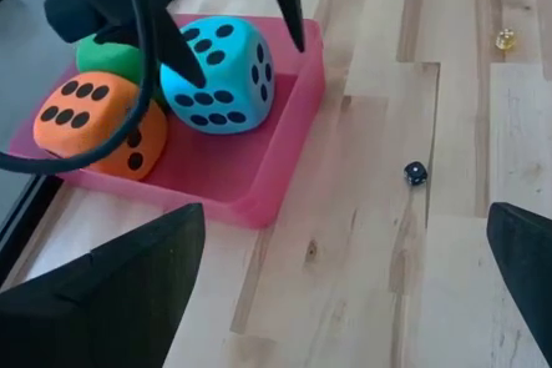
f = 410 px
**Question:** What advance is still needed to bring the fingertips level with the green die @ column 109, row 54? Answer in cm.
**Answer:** 28.2

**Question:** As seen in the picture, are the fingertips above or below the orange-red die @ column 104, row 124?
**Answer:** below

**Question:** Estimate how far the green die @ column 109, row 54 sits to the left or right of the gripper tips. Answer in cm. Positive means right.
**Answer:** -20.0

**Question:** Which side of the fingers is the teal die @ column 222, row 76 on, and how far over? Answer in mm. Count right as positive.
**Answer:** -84

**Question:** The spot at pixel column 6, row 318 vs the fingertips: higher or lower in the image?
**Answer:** lower

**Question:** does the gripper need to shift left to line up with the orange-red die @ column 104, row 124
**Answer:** yes

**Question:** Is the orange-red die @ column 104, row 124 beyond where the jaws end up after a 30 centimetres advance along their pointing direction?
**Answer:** no

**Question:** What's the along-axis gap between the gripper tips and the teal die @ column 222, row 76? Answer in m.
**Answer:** 0.231

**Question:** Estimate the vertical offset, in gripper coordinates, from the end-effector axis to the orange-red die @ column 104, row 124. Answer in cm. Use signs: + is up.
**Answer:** -3.9

